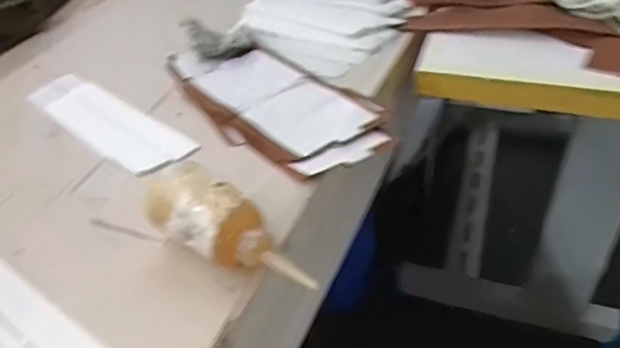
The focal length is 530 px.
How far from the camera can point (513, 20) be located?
735mm

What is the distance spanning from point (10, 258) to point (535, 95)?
23.78 inches

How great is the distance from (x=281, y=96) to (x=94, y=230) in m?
0.26

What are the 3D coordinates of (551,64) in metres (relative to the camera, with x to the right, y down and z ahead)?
(0.294, -0.134, 0.650)

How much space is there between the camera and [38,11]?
86.8 cm

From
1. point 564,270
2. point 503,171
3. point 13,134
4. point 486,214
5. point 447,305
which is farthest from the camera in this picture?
point 503,171

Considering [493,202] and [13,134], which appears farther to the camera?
[493,202]

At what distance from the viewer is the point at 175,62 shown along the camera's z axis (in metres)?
0.74

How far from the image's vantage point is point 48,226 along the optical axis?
52.9cm

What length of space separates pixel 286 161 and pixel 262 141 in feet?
0.14

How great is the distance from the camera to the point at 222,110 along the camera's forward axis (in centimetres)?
63.3

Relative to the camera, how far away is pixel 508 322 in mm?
1292

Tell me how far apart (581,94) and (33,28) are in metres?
0.83

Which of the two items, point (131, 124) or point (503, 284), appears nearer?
point (131, 124)

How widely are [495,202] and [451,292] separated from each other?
1.152 feet

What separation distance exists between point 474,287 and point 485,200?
31.7 centimetres

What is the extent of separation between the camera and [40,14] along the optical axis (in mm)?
875

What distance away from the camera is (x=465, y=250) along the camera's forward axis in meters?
1.45

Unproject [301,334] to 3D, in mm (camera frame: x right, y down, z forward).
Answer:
(-9, 170, 562)

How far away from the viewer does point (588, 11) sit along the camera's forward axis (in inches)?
27.82

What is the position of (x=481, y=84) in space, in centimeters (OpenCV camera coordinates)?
(21.4, -11.1, 66.4)

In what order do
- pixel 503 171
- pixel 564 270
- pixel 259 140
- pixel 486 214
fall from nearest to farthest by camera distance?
pixel 259 140 → pixel 564 270 → pixel 486 214 → pixel 503 171
